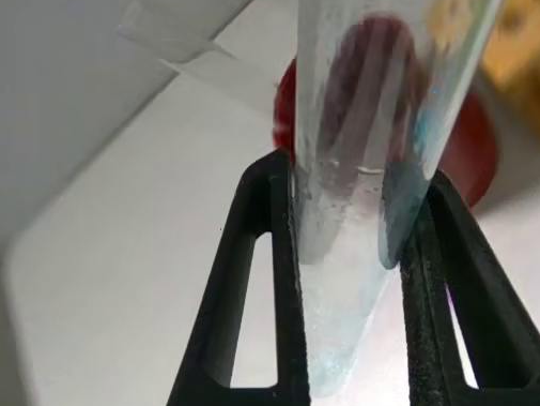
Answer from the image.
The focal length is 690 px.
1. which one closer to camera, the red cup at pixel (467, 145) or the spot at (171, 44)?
The red cup at pixel (467, 145), it seems.
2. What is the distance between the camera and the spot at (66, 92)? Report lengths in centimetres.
About 48.3 centimetres from the camera.
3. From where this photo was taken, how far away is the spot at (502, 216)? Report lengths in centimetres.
Around 33.3 centimetres.
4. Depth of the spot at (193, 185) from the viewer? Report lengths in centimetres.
It's roughly 46.6 centimetres from the lens.
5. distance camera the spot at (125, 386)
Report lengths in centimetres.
Roughly 46.0 centimetres from the viewpoint.
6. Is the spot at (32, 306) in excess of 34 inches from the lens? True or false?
False
